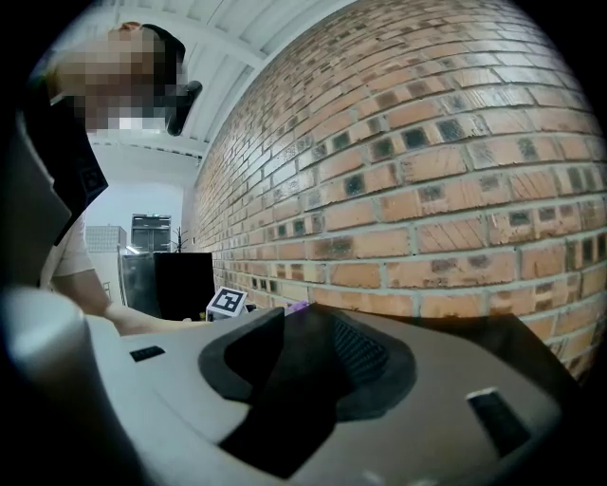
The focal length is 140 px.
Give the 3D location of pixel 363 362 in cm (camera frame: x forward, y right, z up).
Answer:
(6.4, 3.4, -7.1)

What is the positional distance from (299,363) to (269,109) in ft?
2.778

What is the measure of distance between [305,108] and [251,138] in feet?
1.209

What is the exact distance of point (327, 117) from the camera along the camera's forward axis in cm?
31.8

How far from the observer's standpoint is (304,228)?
1.221ft

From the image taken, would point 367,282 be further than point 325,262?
No

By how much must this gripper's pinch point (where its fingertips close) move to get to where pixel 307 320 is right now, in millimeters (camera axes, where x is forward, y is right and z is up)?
(136, 12, -98)

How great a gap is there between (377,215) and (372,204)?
24 mm

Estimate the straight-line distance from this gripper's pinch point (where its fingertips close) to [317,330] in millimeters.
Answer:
142

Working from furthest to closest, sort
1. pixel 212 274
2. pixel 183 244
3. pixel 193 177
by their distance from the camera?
pixel 183 244 > pixel 193 177 > pixel 212 274

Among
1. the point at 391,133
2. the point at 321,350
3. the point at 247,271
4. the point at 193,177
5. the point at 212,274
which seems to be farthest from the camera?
the point at 193,177

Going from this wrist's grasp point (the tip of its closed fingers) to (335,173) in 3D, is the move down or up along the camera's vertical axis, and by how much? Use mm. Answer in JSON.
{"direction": "up", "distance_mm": 205}

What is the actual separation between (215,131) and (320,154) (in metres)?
1.749

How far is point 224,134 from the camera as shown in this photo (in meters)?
1.001

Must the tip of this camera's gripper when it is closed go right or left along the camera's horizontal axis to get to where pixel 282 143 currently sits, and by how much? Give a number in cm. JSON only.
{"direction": "left", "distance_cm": 7.2}

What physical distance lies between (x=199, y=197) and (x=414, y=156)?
83.80 inches

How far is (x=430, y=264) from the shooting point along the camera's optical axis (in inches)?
7.47

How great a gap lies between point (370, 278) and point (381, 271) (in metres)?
0.027

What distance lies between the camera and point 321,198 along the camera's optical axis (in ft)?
1.102

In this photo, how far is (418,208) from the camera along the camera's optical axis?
20.2cm

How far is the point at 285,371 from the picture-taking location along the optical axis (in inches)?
4.81

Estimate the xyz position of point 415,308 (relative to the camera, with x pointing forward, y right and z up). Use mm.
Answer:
(200, 196, -122)

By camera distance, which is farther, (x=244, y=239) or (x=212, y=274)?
(x=212, y=274)

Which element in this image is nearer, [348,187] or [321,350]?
[321,350]

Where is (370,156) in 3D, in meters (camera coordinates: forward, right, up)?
(0.254, 0.134, 0.169)

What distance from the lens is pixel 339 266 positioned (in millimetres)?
307

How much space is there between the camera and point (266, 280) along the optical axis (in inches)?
19.44
